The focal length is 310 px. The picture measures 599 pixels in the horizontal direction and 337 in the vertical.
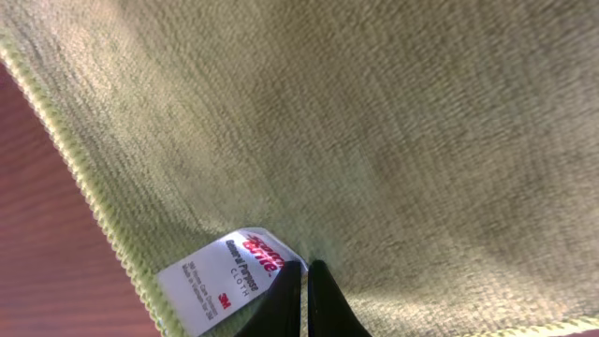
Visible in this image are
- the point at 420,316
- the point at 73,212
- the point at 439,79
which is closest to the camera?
the point at 439,79

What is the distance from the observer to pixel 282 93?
0.244 ft

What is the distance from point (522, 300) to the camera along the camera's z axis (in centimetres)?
7.6

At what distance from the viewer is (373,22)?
63 mm

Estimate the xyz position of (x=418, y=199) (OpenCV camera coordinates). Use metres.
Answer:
(0.029, 0.008, 0.075)

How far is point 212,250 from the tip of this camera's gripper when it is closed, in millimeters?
29

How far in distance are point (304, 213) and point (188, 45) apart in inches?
2.09

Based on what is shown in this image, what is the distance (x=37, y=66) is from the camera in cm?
8.7

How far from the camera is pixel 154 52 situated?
78 mm

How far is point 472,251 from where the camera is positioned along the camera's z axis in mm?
76

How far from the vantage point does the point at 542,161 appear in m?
0.064

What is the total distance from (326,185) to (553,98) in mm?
52

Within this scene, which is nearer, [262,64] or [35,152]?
[262,64]

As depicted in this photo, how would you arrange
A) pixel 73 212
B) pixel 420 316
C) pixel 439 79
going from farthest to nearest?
pixel 73 212 → pixel 420 316 → pixel 439 79

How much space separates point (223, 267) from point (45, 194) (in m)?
0.072

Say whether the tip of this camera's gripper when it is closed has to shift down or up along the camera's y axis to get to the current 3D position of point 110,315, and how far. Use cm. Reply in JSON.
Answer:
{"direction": "down", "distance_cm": 2.8}

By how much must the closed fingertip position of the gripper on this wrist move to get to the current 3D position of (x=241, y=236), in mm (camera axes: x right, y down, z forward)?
(-18, -13, -2)

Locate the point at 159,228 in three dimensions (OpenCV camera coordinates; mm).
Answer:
(-47, 20, 100)

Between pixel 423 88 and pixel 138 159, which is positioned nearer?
pixel 423 88

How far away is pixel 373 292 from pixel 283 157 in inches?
1.83

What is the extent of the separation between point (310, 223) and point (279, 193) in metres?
0.012

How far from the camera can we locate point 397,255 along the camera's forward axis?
82mm

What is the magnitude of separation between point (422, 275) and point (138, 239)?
0.090 m

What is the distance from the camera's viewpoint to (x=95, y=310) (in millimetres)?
129

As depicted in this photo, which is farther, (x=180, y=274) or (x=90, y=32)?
(x=180, y=274)

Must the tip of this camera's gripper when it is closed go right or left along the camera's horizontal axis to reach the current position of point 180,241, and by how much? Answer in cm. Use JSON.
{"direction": "left", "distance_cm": 3.9}

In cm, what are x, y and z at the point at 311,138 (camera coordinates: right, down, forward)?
(0.2, -0.8, 7.7)
